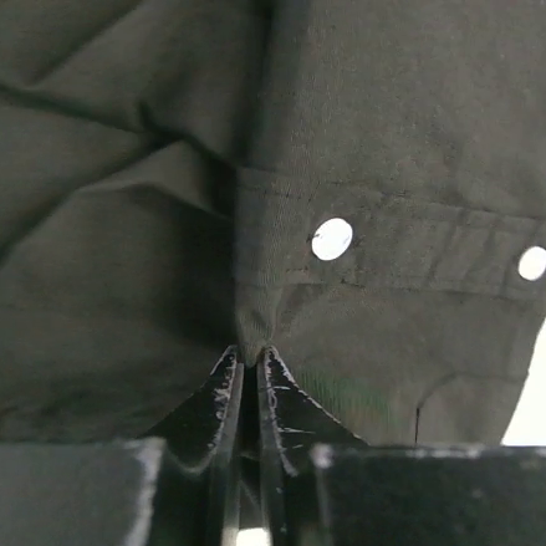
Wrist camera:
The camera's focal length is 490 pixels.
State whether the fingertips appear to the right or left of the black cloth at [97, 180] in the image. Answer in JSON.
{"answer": "right"}

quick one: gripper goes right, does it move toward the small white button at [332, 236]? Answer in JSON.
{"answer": true}

